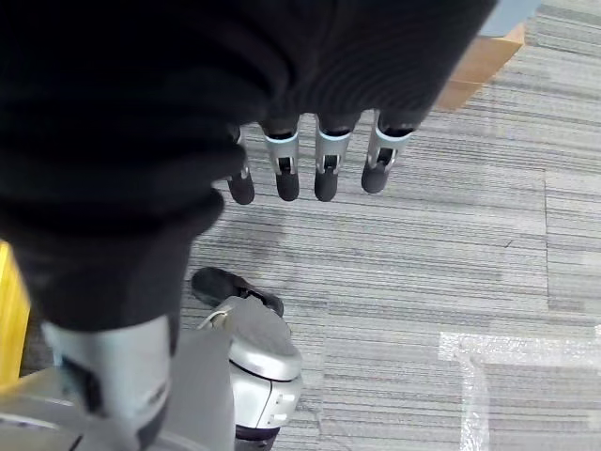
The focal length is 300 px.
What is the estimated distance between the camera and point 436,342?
58.6 cm

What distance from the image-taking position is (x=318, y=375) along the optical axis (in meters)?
0.569

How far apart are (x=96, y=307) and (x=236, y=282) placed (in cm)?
50.8

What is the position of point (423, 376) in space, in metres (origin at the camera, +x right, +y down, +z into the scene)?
(0.265, 0.264, 0.577)

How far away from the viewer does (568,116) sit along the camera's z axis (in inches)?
25.90

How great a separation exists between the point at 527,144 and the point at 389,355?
1.794 feet

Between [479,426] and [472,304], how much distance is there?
228 millimetres

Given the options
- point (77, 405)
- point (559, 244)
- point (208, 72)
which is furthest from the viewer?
point (559, 244)

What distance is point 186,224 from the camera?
0.199ft

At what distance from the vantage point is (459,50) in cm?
6.9

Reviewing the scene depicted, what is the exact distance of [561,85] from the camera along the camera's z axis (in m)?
0.667

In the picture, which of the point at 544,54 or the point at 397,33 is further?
the point at 544,54

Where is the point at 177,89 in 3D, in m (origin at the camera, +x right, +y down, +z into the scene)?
(-0.017, -0.024, 0.048)

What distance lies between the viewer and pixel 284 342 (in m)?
0.281

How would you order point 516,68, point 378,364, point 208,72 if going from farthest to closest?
point 516,68
point 378,364
point 208,72

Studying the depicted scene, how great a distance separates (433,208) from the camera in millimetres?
623

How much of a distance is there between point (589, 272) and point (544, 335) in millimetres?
170

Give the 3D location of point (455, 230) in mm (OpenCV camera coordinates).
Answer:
(353, -19, 618)

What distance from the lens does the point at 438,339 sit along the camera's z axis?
58.7 centimetres

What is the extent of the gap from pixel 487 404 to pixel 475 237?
1.071 ft

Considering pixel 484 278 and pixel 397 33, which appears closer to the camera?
pixel 397 33

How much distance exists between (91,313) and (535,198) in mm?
813

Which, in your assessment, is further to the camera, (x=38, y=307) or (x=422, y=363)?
(x=422, y=363)
